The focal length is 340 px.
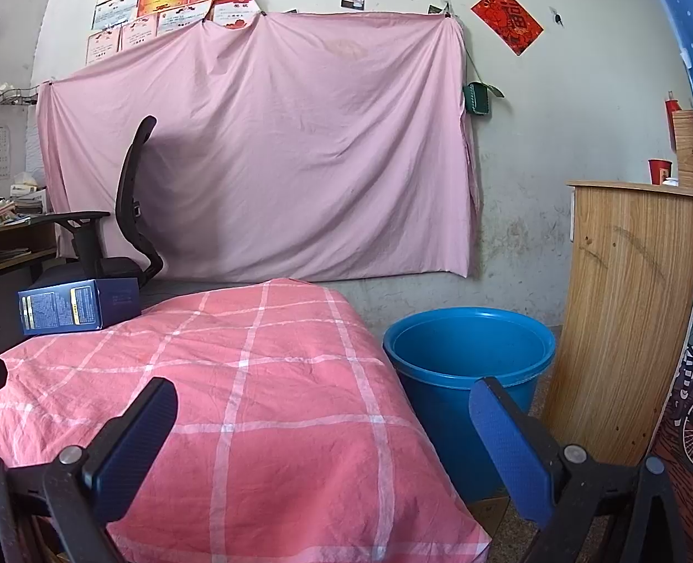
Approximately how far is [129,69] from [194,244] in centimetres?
87.3

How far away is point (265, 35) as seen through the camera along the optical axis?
109.7cm

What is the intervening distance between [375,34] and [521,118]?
2.507 ft

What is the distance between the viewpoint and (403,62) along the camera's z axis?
117.3 cm

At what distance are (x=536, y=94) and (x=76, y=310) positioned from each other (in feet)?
6.157

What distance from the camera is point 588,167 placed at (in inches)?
54.73

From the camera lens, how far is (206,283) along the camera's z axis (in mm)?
1328

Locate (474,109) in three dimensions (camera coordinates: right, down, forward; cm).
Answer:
(52.9, -69.0, 118.0)

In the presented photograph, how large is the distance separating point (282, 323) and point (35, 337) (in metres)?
0.424

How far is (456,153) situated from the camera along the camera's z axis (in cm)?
124.5

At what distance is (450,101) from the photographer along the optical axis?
1191mm

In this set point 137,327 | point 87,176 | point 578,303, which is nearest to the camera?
point 137,327

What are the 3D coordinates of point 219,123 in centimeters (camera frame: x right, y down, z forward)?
(-48.9, -62.8, 116.6)

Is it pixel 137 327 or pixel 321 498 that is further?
pixel 137 327

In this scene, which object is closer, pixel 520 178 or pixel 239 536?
pixel 239 536

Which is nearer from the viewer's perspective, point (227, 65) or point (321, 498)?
point (321, 498)

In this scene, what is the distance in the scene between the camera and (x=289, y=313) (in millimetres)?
464

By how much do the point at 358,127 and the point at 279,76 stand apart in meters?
0.383

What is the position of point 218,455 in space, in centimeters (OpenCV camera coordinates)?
(-8.2, 11.4, 18.9)

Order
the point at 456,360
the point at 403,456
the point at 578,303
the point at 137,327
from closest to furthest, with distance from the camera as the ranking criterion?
the point at 403,456, the point at 137,327, the point at 456,360, the point at 578,303

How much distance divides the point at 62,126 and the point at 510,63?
211.2 cm

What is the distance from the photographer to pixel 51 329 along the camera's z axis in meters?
0.377

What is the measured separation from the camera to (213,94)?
1.130m
